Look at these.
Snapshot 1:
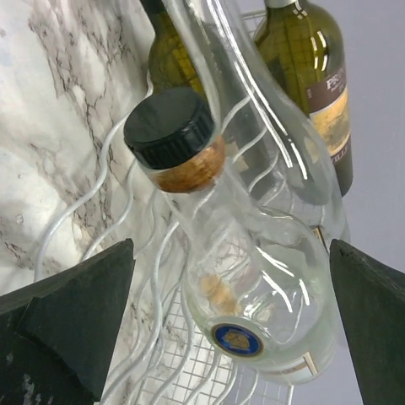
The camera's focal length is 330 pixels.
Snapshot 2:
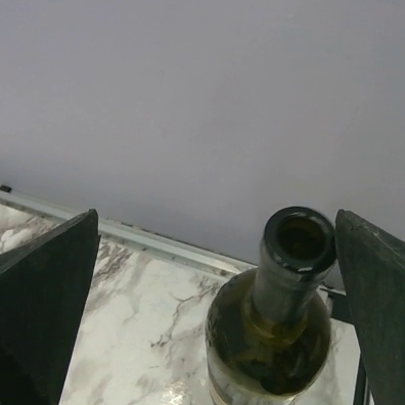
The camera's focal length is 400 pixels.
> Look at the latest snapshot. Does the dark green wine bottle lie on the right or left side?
right
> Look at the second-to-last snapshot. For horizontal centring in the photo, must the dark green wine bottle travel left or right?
left
